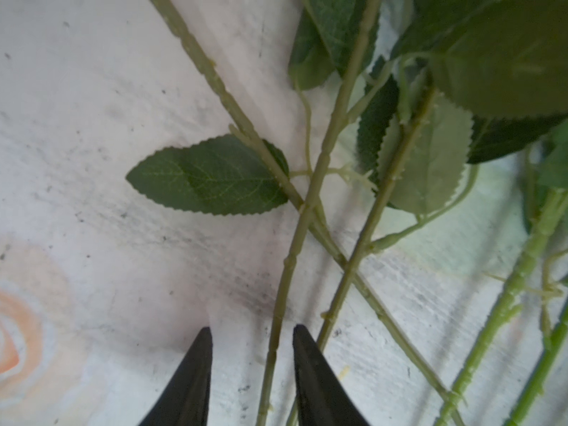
The real-world distance between the point at (407, 276) and the stem seen at (280, 295) is approximately 6.5 cm.
The stem seen at (280, 295) lies at roughly 10.3 cm from the camera.
The real-world distance between the point at (170, 71) and the point at (22, 386) is approximately 11.5 cm.
The distance from the camera to the point at (361, 128) is 10.0 cm.
From where the picture was taken, the point at (407, 276) is about 12.5 cm away.
The range from the camera to the point at (183, 224) is 8.5 cm.
